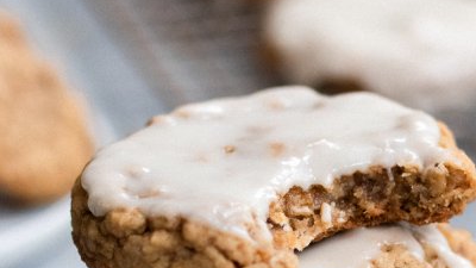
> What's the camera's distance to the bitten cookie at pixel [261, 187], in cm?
I'd estimate 29.2 cm.
